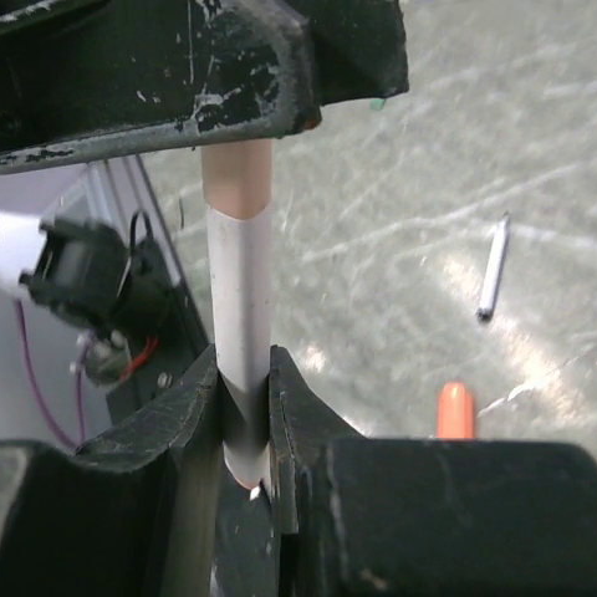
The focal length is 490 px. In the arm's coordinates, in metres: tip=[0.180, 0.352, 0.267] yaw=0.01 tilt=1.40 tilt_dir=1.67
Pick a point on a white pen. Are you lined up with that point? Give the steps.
White pen: at (485, 310)
Going straight down, the gripper lands at: (432, 472)
Offset right in the picture: about 0.058 m
Offset up in the picture: about 0.107 m
Picture right, in the arm's axes = (cos(yaw), sin(yaw)) = (cos(0.01), sin(0.01)) = (1.000, 0.010)
Picture up, in the arm's axes = (-sin(yaw), cos(yaw)) = (-0.010, 1.000)
Move = offset right * picture right + offset up * picture up = 0.058 * (1.000, 0.010) + 0.107 * (-0.010, 1.000) = (0.057, 0.108) m
Target = tip + move = (0.180, 0.352) + (0.057, 0.108) = (0.237, 0.460) m
Length of the move = sqrt(0.057^2 + 0.108^2) = 0.122 m
Lined up (within 0.02 m)? 0.122 >= 0.02, so no
